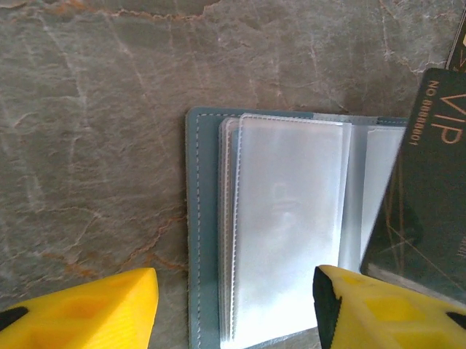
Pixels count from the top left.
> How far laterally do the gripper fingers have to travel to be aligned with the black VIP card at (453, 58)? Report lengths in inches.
Right by 5.4 in
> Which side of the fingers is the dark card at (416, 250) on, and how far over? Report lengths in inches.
Right by 2.9 in
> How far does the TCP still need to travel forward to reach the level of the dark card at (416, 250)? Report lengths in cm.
~2.0 cm
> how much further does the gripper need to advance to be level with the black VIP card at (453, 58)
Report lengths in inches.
~4.8 in
